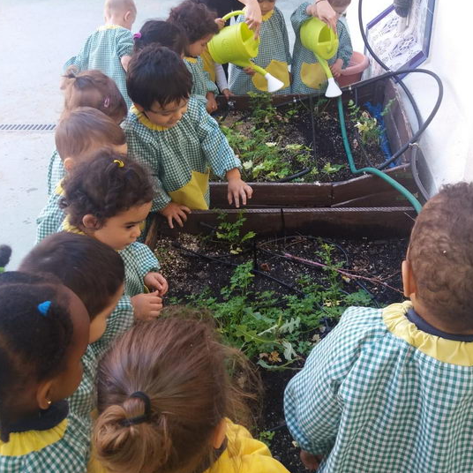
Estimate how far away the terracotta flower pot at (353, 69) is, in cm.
352.9
